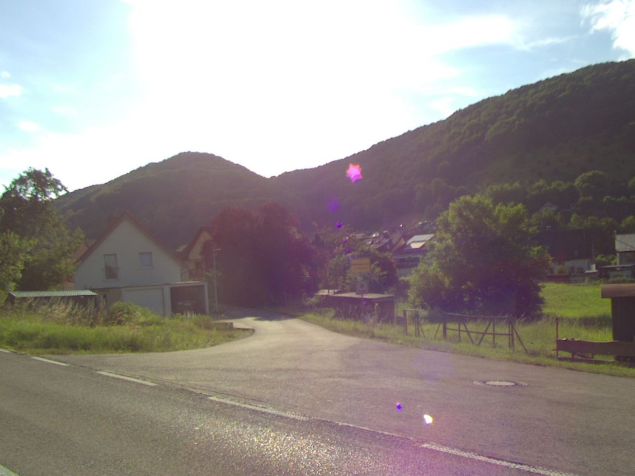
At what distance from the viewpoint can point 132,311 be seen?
1248 inches

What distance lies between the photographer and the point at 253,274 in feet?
166

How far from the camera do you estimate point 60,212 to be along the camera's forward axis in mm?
34912

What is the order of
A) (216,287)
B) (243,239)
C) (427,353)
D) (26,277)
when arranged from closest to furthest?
(427,353) < (26,277) < (243,239) < (216,287)

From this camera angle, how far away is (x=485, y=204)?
131 feet

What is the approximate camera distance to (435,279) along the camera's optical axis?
3756cm

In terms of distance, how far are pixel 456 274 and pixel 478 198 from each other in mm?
6685

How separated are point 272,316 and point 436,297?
39.5 ft

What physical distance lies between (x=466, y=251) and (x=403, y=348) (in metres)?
24.2

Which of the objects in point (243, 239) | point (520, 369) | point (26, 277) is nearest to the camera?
point (520, 369)

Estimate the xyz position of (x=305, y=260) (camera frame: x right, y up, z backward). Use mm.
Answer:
(-1025, -2080, -52928)

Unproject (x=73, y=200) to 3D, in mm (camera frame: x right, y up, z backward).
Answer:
(-14023, 2044, -33406)

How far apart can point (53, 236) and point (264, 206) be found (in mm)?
21149

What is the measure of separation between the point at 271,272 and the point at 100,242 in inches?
556

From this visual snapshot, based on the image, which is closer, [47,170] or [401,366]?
[401,366]

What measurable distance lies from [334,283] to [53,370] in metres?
48.9

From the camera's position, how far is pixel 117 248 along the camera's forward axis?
47217mm

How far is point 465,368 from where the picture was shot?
10619 mm

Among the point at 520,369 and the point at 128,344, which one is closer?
the point at 520,369

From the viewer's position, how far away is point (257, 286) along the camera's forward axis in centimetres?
5422

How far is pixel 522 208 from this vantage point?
131 ft

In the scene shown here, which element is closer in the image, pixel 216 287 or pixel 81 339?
pixel 81 339

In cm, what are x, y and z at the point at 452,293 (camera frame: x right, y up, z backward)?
(933, -372, -3766)
